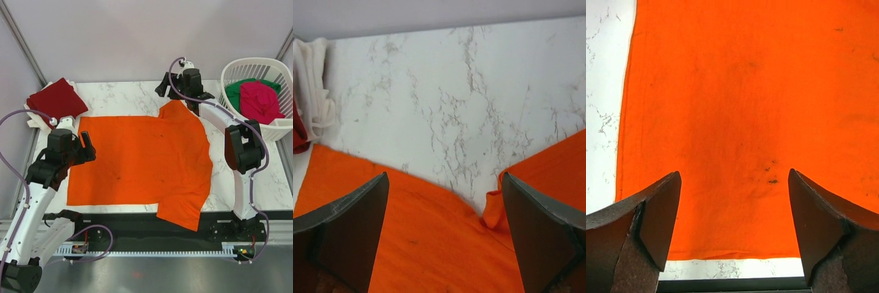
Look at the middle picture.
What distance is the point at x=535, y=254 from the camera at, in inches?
3.7 in.
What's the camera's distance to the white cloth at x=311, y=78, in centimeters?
48.5 cm.
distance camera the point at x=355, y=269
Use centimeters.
9.8 cm.
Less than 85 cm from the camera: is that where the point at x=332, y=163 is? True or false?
True.
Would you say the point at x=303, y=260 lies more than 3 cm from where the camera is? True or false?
True.
